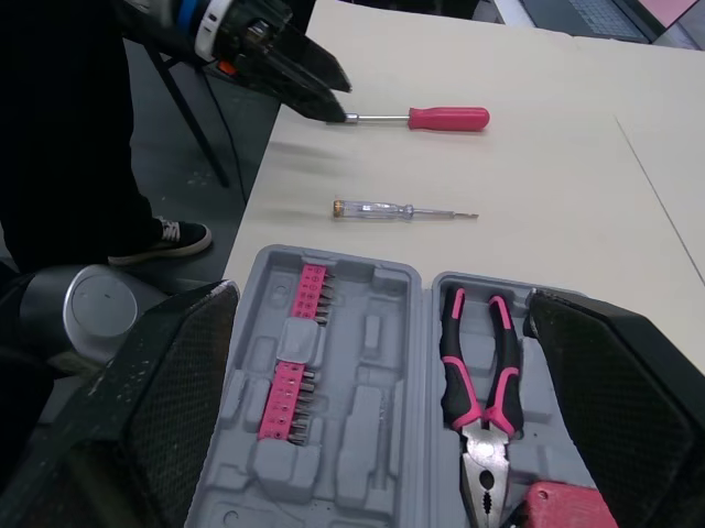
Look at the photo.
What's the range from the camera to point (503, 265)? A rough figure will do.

34 cm

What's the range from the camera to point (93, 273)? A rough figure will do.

37 cm

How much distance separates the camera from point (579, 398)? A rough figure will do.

8 cm

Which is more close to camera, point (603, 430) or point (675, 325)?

point (603, 430)

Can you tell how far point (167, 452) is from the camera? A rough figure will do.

6 cm

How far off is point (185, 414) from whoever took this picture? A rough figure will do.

7 cm

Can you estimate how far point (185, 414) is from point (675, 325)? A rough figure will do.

36 cm

